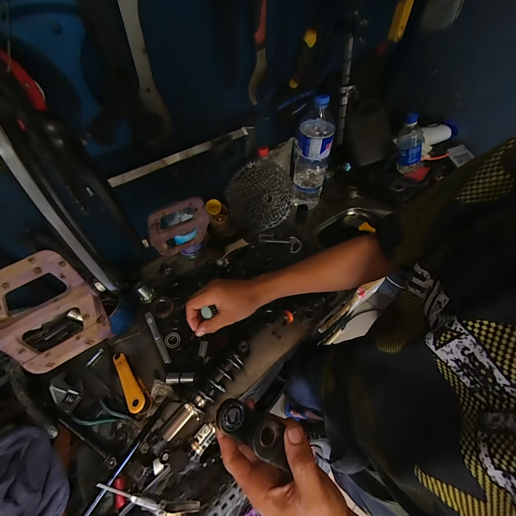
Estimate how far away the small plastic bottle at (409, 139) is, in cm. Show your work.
Edge pixels: (409, 113), (411, 171)
True size across the view ~ 17.5 cm
Apparent size = sqrt((411 - 409)**2 + (171 - 113)**2) = 58 px
Focal length ~ 250 px
Distance from the camera = focal length * true size / apparent size = 250 * 17.5 / 58 = 75.4 cm
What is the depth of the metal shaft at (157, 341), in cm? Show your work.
Edge pixels: (146, 312), (168, 364)
True size across the view ~ 12.6 cm
Apparent size = sqrt((168 - 146)**2 + (364 - 312)**2) = 56 px
Distance from the camera = focal length * true size / apparent size = 250 * 12.6 / 56 = 56.2 cm
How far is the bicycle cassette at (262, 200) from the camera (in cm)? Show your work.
Edge pixels: (258, 158), (258, 232)
True size across the view ~ 21.0 cm
Apparent size = 232 - 158 = 74 px
Distance from the camera = focal length * true size / apparent size = 250 * 21.0 / 74 = 70.9 cm
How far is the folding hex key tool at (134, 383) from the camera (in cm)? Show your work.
Edge pixels: (123, 353), (142, 413)
True size across the view ~ 12.6 cm
Apparent size = sqrt((142 - 123)**2 + (413 - 353)**2) = 63 px
Distance from the camera = focal length * true size / apparent size = 250 * 12.6 / 63 = 50.0 cm
